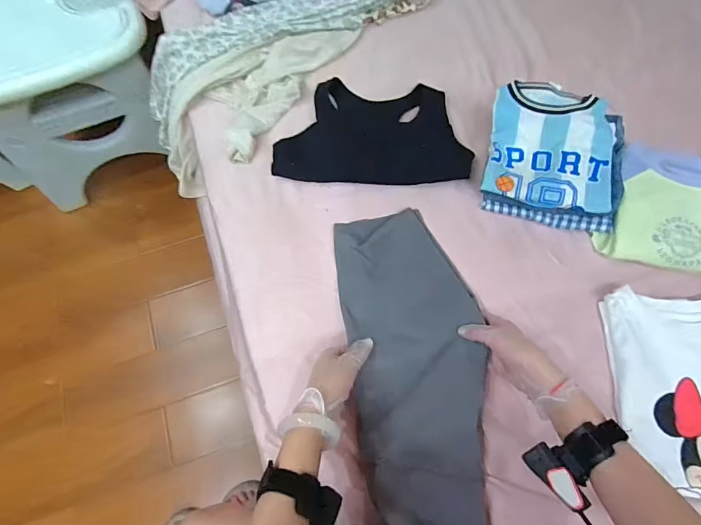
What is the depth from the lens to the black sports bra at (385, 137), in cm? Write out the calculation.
Opposite edges: (272, 148), (474, 154)
True span across the view ~ 35.5 cm
Apparent span = sqrt((474 - 272)**2 + (154 - 148)**2) = 202 px
Focal length ~ 400 px
Distance = focal length * true span / apparent span = 400 * 35.5 / 202 = 70.3 cm
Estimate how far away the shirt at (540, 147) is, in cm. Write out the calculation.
Opposite edges: (490, 143), (616, 143)
True span across the view ~ 19.5 cm
Apparent span = 616 - 490 = 126 px
Distance = focal length * true span / apparent span = 400 * 19.5 / 126 = 61.9 cm
